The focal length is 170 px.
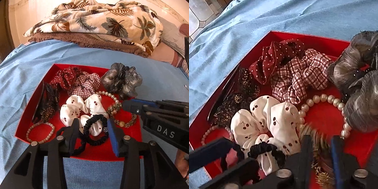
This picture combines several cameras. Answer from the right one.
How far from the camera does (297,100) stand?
19.5 centimetres

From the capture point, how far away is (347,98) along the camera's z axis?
16.4 centimetres

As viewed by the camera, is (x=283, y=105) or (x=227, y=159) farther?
(x=227, y=159)

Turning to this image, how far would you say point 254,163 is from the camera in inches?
4.92

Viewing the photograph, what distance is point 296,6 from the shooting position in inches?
15.53

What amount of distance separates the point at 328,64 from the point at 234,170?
15.3 cm

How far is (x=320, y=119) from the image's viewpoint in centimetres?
19.0

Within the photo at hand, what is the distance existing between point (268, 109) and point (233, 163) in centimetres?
9.1

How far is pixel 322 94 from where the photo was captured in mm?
200

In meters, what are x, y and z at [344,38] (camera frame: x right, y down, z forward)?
(0.097, -0.092, 0.256)

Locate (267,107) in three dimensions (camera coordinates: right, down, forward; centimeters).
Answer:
(-1.8, 1.4, 19.2)

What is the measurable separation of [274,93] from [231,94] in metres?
0.060

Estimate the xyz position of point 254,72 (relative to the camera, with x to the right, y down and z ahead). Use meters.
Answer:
(-0.040, -0.029, 0.227)

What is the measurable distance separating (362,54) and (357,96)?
0.165 ft

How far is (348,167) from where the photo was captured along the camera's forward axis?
3.14 inches

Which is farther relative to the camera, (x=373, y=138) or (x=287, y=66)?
(x=287, y=66)

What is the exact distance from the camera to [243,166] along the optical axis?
117 millimetres

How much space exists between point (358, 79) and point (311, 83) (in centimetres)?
6.1

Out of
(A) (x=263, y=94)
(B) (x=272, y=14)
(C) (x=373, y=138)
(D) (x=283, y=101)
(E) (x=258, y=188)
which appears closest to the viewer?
(E) (x=258, y=188)

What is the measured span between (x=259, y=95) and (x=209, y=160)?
0.126m

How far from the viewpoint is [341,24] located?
282 millimetres

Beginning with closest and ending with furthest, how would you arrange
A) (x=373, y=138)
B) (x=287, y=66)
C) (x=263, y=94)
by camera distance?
(x=373, y=138) → (x=287, y=66) → (x=263, y=94)

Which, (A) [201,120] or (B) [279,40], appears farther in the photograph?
(B) [279,40]
